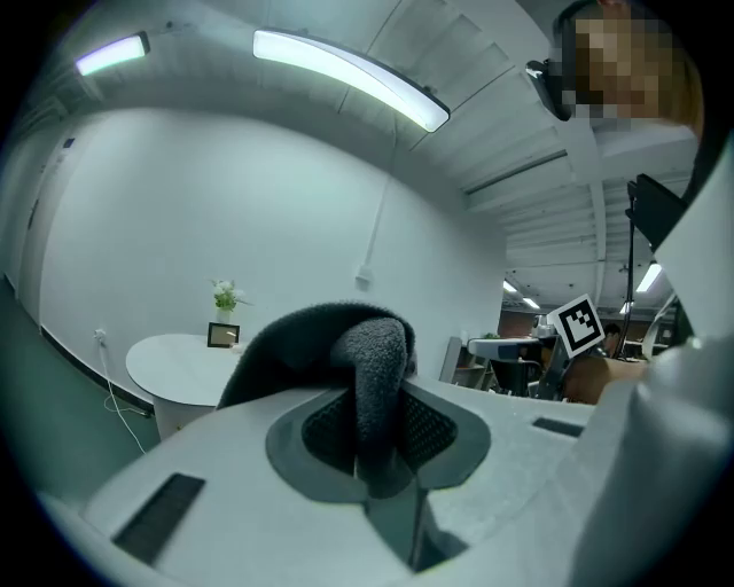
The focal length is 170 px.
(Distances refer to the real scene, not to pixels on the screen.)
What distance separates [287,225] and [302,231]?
95mm

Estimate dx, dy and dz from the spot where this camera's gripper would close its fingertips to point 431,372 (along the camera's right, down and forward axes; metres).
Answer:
(0.568, 0.675, 1.344)

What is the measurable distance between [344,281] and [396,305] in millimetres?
430

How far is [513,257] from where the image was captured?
2599 mm

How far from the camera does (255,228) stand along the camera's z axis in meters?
0.851

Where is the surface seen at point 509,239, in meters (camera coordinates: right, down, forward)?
(2.134, -0.819, 2.135)

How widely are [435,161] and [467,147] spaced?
1.087 feet

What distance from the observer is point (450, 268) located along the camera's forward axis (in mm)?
1509

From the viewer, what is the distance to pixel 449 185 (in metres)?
1.505

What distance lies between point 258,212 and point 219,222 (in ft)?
0.775

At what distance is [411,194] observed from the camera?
1.301 meters

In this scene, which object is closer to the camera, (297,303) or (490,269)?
(297,303)

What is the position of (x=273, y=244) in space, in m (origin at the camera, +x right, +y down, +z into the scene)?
(-0.548, -0.277, 0.900)

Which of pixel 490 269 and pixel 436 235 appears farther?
pixel 490 269

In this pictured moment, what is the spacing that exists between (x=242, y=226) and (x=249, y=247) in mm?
131

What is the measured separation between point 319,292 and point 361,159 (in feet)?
3.382

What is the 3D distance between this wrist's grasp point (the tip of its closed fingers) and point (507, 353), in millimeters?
195

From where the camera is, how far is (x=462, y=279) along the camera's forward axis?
1.593 metres

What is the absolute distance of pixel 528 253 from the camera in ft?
7.544

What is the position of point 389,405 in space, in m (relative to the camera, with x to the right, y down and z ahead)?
(0.011, 0.060, 0.083)

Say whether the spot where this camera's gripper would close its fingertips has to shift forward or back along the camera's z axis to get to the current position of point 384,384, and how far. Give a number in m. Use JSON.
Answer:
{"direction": "back", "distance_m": 0.028}

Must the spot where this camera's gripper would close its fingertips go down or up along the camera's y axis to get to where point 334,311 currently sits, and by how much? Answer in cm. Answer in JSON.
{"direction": "up", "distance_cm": 4.3}

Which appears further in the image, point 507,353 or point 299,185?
point 299,185

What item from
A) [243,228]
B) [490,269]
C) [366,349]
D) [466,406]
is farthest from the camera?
[490,269]

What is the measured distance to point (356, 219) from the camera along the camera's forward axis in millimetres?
1108

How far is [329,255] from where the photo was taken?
1.044 meters

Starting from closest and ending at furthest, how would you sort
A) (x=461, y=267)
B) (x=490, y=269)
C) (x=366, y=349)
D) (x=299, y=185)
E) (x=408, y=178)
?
(x=366, y=349) → (x=299, y=185) → (x=408, y=178) → (x=461, y=267) → (x=490, y=269)
